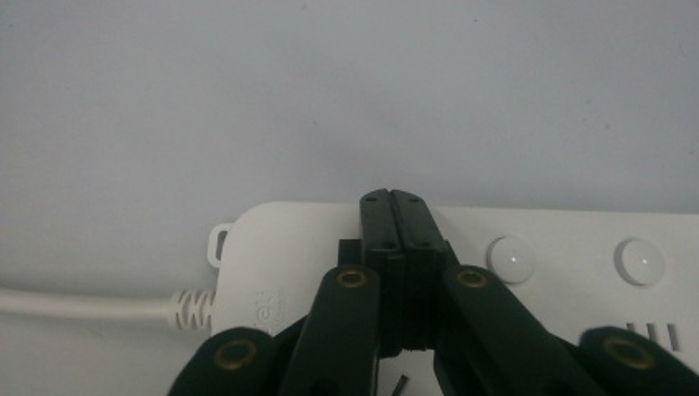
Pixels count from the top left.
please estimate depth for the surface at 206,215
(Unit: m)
0.143 m

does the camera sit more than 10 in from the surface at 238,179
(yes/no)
no

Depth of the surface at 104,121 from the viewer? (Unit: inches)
5.9 in

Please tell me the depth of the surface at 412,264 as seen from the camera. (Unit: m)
0.074 m

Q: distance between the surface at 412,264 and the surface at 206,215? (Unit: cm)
9.9 cm

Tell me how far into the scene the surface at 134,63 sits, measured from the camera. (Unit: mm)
159 mm

